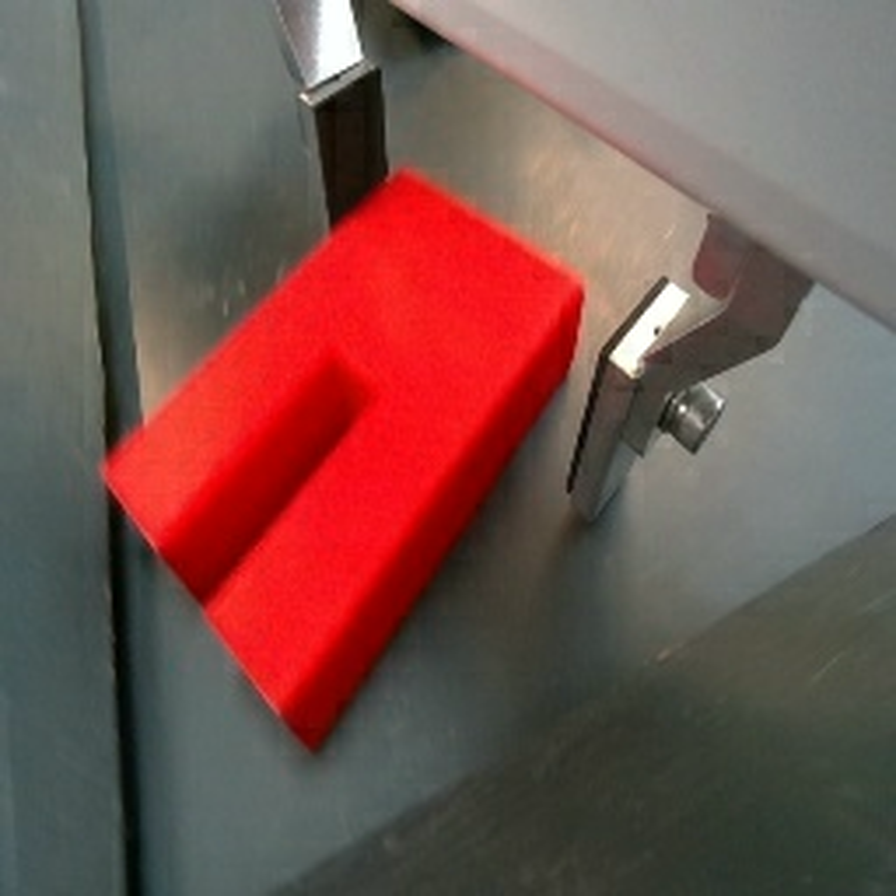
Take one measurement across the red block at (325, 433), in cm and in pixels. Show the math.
Actual size: about 7.3 cm
Opposite edges: (211, 357), (464, 526)
Size in pixels = sqrt((464 - 211)^2 + (526 - 357)^2) = 304 px
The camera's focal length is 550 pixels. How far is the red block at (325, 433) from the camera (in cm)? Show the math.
Distance from the camera = focal length * actual size / size in pixels = 550 * 7.3 / 304 = 13.2 cm
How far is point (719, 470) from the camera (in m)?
0.137
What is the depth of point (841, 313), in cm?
15.6
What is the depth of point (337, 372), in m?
0.137
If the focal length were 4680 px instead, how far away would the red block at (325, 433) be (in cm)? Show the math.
Distance from the camera = focal length * actual size / size in pixels = 4680 * 7.3 / 304 = 112.4 cm
